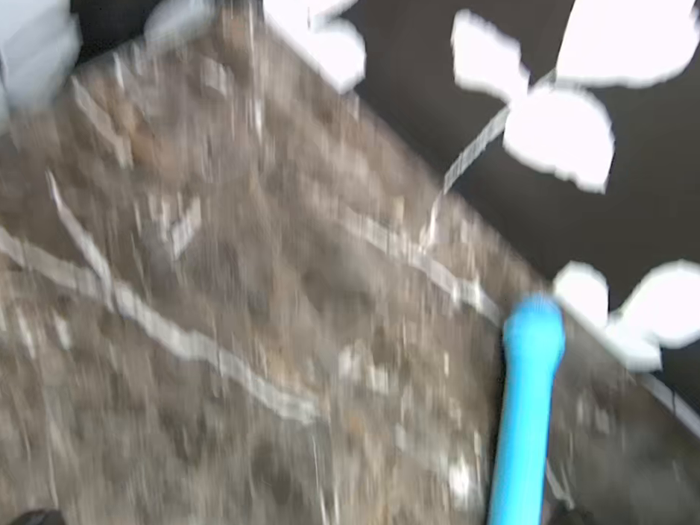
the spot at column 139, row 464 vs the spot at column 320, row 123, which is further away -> The spot at column 320, row 123
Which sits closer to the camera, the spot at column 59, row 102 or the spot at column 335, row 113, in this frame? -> The spot at column 59, row 102
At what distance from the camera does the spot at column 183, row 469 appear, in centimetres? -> About 28.0 centimetres
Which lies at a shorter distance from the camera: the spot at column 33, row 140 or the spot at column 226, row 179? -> The spot at column 33, row 140
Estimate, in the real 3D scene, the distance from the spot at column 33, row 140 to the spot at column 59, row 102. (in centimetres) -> About 3.9 centimetres
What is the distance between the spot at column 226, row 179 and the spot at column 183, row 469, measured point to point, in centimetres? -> About 20.2 centimetres
